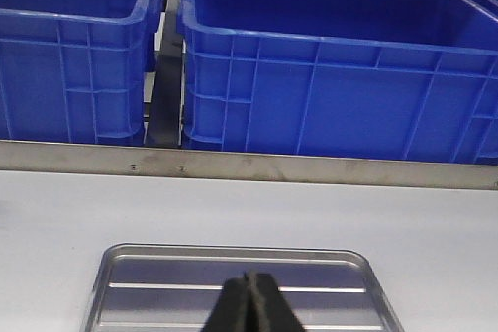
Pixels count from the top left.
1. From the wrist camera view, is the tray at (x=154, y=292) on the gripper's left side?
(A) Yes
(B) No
A
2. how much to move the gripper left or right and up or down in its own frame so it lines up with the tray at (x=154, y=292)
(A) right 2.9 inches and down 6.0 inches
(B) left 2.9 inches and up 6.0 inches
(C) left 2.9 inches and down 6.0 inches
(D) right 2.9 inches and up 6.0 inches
C
